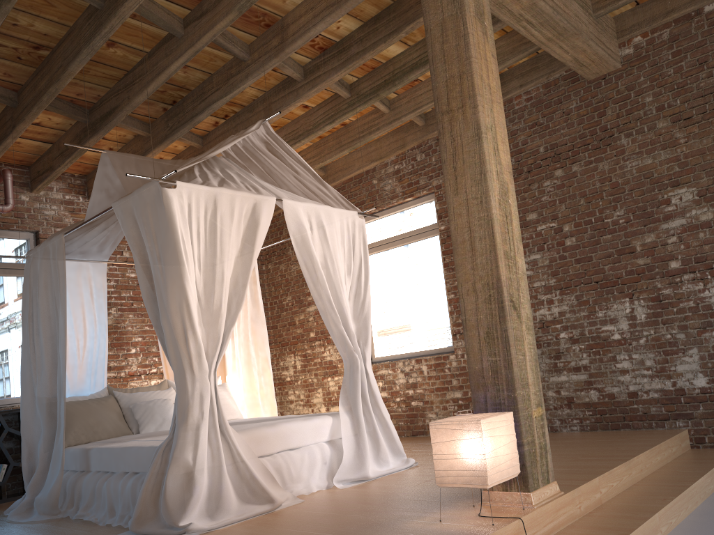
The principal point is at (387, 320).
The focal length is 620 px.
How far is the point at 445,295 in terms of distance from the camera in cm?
679

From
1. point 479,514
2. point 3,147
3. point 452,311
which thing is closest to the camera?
point 479,514

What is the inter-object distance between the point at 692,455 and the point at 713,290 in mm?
1335

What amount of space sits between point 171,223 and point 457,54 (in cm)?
192

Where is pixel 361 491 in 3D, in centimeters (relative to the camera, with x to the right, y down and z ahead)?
(-17, 114, 411)

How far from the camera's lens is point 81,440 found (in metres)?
4.94

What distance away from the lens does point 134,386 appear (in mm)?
7032

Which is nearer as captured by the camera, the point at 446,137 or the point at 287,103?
the point at 446,137

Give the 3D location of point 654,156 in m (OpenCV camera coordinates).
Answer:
(2.27, -1.40, 5.24)

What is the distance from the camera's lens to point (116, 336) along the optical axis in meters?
6.96

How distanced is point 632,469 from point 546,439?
3.62 ft

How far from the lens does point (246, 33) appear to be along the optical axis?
15.8 ft

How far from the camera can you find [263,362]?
6032mm

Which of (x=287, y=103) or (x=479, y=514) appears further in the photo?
(x=287, y=103)

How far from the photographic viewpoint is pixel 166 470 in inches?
143

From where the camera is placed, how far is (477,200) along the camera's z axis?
333 centimetres

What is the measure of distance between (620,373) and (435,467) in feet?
9.86

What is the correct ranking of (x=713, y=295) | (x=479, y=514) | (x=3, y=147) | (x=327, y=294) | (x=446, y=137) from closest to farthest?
(x=479, y=514) < (x=446, y=137) < (x=327, y=294) < (x=713, y=295) < (x=3, y=147)

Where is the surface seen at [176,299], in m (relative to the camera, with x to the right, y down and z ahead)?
(-1.27, -0.13, 3.71)

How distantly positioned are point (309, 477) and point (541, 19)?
363 cm

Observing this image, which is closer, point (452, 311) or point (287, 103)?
point (287, 103)

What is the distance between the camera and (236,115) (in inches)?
239

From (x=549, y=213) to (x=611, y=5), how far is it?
1.80 meters
